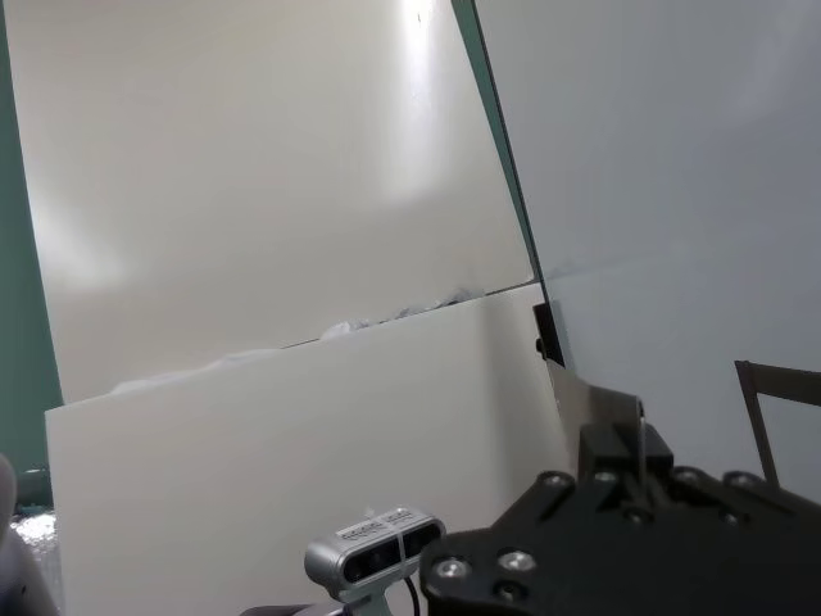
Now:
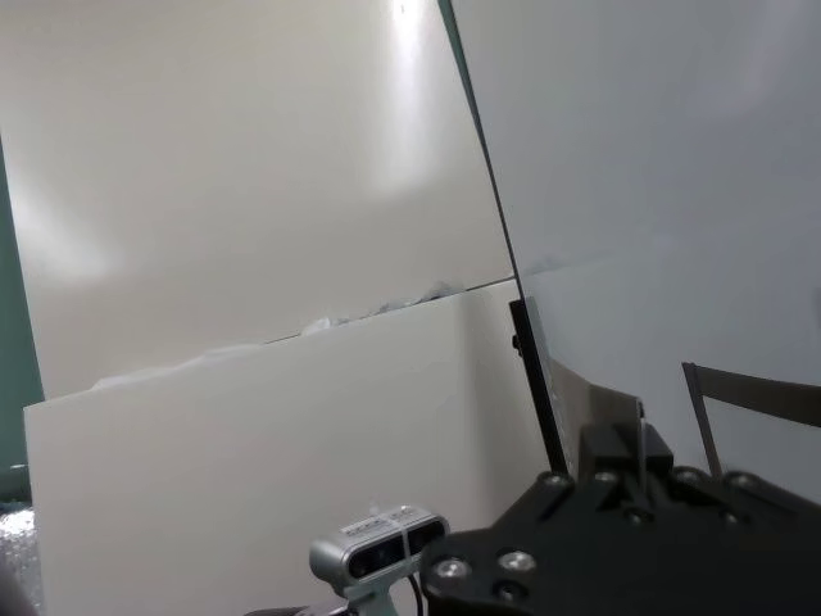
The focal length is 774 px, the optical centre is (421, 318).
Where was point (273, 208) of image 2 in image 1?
[291, 214]
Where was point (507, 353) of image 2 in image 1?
[530, 357]
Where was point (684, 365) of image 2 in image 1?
[737, 363]
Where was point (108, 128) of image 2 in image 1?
[125, 135]
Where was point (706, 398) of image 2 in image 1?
[761, 396]
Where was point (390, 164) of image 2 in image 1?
[407, 170]
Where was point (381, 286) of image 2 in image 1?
[398, 291]
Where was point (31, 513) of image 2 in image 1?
[51, 518]
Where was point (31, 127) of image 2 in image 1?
[48, 133]
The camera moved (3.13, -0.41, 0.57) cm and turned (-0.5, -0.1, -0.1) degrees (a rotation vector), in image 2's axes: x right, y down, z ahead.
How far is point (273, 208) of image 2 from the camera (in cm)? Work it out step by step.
In image 1: (291, 214)
Lens distortion: small
Corrected for the turn = (291, 214) rotated by (0.5, 0.1, 0.1) degrees = (292, 207)
Disparity in x = 292 - 273 = 19 px
Pixels from centre = 292 - 421 = -129 px
Depth = (focal length · move right - pixels from centre · move ahead) / disparity = (774 · 3.13 - (-129) · 0.57) / 19 = (2422.62 - (-73.53)) / 19 = 2496.15 / 19 = 131.4 cm
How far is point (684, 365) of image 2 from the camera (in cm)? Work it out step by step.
In image 1: (737, 363)
Lens distortion: small
Corrected for the turn = (737, 363) rotated by (0.5, 0.1, 0.1) degrees = (738, 357)
Disparity in x = 738 - 684 = 54 px
Pixels from centre = 738 - 421 = 317 px
Depth = (focal length · move right - pixels from centre · move ahead) / disparity = (774 · 3.13 - 317 · 0.57) / 54 = (2422.62 - 180.69) / 54 = 2241.93 / 54 = 41.5 cm
